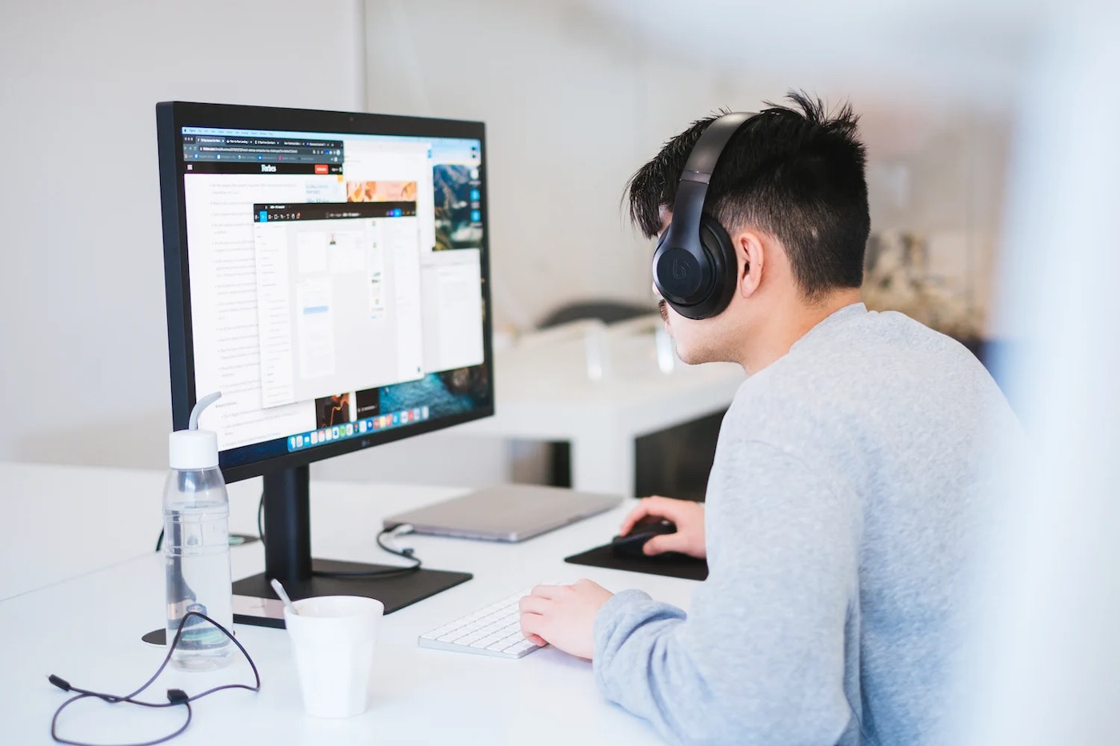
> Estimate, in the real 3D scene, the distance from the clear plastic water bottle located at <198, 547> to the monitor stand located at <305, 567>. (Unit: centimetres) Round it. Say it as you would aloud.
Twenty-six centimetres
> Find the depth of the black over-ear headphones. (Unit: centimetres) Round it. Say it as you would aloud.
One hundred sixty-nine centimetres
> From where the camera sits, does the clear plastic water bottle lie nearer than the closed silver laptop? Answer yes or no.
Yes
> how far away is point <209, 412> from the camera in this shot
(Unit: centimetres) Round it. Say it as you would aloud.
One hundred seventy-eight centimetres
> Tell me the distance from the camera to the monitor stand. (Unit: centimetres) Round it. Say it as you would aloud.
One hundred ninety-nine centimetres
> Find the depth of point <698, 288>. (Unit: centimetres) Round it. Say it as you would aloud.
One hundred sixty-nine centimetres
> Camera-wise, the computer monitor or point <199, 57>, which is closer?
The computer monitor
